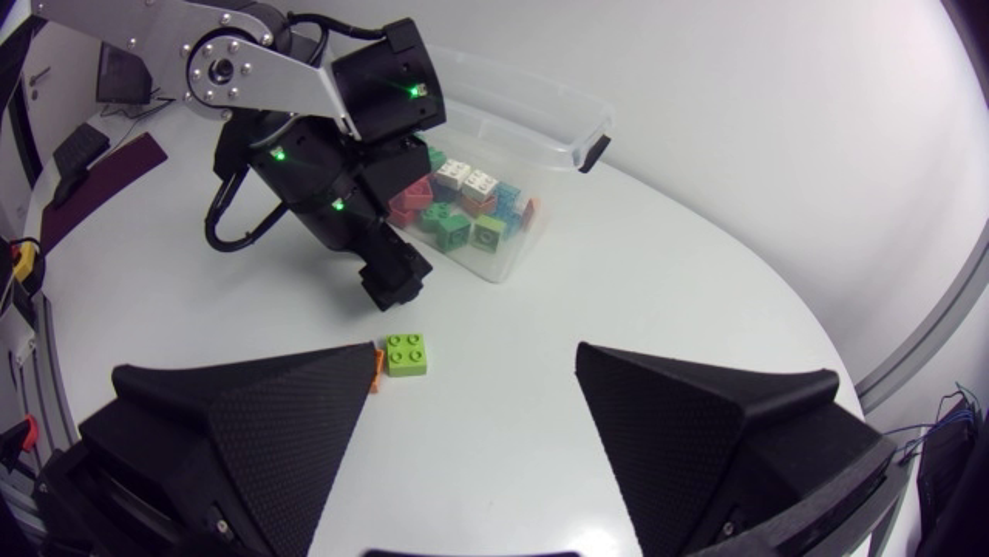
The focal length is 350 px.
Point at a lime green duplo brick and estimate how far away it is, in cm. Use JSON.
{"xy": [404, 345], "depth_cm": 28.3}
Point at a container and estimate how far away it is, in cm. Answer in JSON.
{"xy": [519, 136], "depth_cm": 23.5}
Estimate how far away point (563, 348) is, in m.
0.328
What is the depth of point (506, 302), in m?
0.359
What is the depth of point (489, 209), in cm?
31.0
